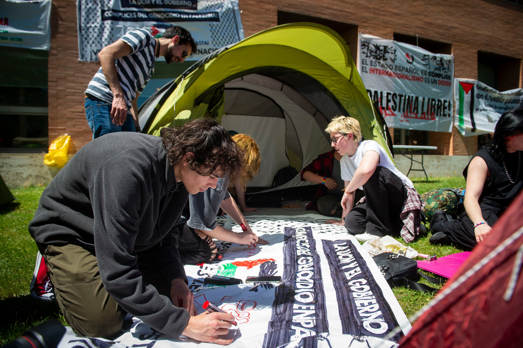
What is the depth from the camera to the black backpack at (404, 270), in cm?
148.7
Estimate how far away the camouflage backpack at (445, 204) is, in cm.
258.6
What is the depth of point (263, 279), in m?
1.50
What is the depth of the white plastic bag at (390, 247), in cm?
192.1
